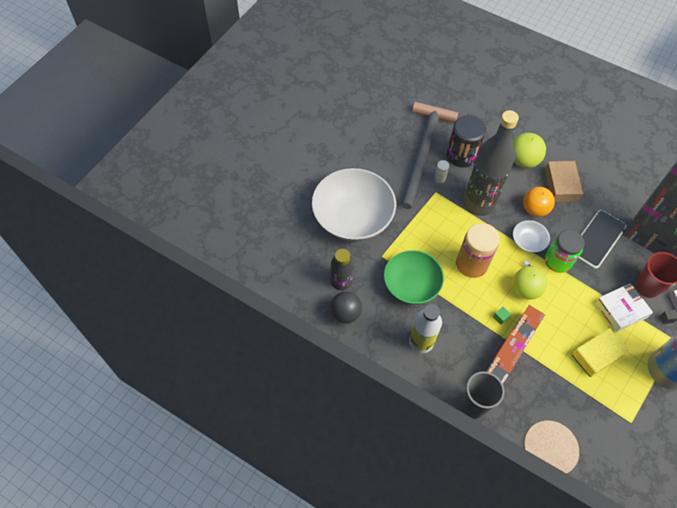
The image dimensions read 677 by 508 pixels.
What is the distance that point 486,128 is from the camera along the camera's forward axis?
167.6 cm

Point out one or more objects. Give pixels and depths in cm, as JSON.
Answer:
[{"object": "hammer", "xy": [424, 147], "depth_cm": 161.3}, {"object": "block", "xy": [668, 317], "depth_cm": 140.9}]

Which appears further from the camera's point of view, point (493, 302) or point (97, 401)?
point (97, 401)

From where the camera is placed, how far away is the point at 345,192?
1562 mm

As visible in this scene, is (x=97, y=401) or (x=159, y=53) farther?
(x=159, y=53)

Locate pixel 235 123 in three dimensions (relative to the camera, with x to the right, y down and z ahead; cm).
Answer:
(-25.4, -32.2, 166.9)

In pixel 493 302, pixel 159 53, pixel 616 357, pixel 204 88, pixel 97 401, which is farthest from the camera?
pixel 159 53

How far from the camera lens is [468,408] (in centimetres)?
127.8

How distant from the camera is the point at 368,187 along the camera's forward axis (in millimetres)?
1557

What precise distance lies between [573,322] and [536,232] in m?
0.222

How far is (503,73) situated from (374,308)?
30.01 inches

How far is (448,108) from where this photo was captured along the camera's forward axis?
5.597 feet

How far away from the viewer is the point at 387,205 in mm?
1527

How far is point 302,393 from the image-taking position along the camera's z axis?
1.081 meters

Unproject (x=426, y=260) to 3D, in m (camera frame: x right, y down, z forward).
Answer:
(0.191, 0.015, 1.467)

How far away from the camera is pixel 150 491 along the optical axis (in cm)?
211.9

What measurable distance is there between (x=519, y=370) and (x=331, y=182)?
0.581 m

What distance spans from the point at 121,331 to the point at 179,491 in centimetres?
80.4
